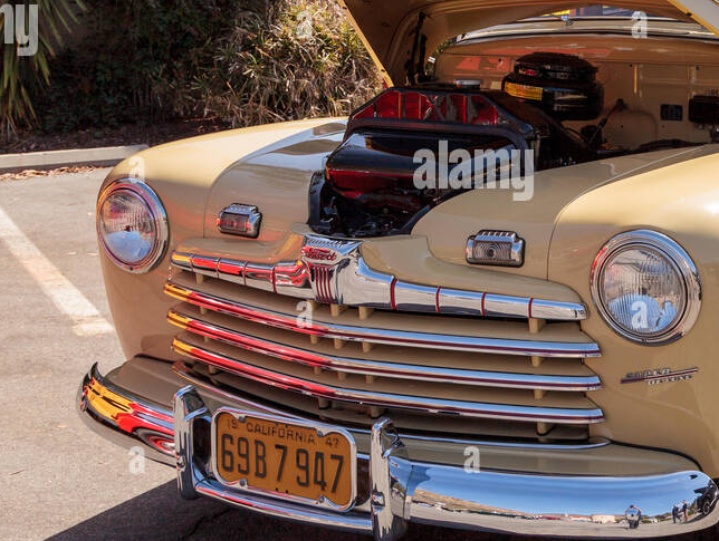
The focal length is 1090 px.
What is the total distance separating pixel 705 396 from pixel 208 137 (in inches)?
72.2

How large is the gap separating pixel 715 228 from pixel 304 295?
93cm

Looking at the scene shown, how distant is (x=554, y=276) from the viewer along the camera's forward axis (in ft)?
7.50

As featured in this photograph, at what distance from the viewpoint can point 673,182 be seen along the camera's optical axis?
244cm

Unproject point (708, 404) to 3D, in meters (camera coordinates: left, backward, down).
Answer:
(-0.73, -2.22, 0.28)

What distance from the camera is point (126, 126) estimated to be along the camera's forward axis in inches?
423

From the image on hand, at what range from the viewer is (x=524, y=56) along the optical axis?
3.54 m

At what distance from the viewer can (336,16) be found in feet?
35.3

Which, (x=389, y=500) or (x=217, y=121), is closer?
(x=389, y=500)

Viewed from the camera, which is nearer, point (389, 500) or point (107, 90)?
point (389, 500)

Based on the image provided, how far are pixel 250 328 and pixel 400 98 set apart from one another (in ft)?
2.75

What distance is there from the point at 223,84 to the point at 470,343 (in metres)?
8.17

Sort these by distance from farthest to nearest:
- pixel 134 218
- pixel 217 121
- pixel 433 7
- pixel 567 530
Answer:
pixel 217 121
pixel 433 7
pixel 134 218
pixel 567 530

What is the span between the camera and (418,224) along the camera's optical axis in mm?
2493

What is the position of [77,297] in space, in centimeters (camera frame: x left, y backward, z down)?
(137, -553, 13)

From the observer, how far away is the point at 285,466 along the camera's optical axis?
2.48m

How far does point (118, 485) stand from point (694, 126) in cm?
216

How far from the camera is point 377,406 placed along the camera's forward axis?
2486 millimetres

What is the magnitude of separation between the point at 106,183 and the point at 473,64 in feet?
4.59

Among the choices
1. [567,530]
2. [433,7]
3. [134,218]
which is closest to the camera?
[567,530]

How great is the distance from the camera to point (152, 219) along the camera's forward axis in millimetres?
2953

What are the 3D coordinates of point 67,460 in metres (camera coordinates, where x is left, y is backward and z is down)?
(0.95, -3.72, 0.62)

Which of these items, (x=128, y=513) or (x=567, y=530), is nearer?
(x=567, y=530)
